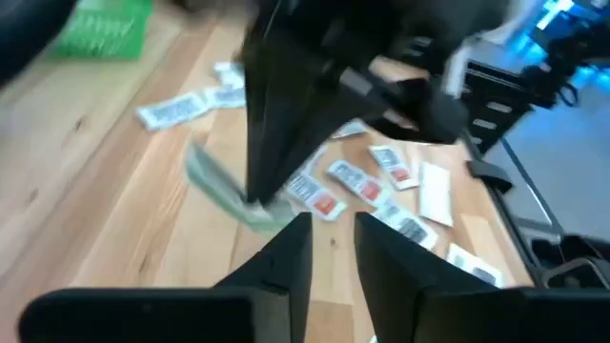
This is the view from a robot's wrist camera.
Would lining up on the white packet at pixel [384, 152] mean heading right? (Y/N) Y
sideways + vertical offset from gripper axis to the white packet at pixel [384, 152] 3.1 in to the right; 1.7 in down
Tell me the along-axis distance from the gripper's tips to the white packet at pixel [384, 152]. roughly 9.6 in
